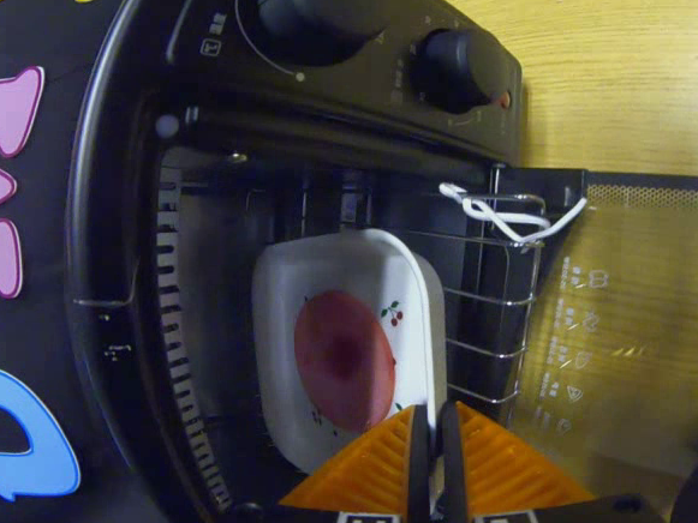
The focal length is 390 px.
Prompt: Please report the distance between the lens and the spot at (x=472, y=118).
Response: 12.4 cm

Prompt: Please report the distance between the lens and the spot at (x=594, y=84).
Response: 12.4 cm

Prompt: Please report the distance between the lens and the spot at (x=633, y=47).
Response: 10.6 cm

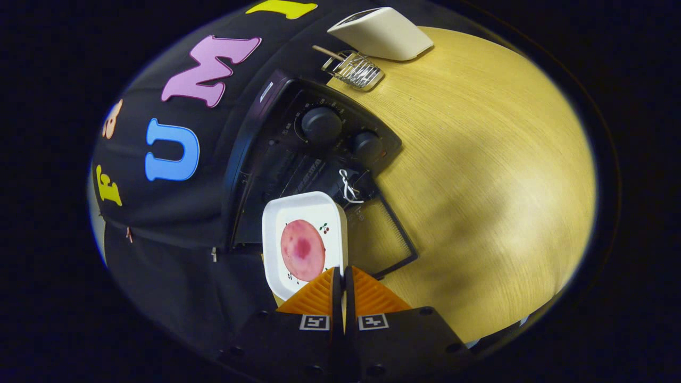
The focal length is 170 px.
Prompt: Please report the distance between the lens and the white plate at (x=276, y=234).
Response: 21.5 cm

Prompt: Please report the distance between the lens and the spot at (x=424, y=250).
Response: 16.5 cm

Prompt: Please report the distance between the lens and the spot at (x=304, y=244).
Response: 18.1 cm

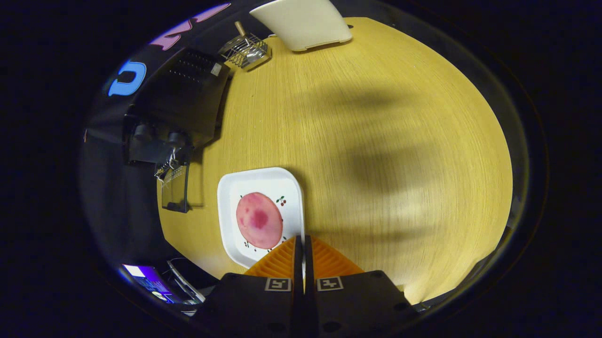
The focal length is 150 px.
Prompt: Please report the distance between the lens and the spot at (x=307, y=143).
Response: 17.4 cm

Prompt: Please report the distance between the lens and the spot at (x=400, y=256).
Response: 11.2 cm

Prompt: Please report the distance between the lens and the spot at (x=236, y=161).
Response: 23.4 cm

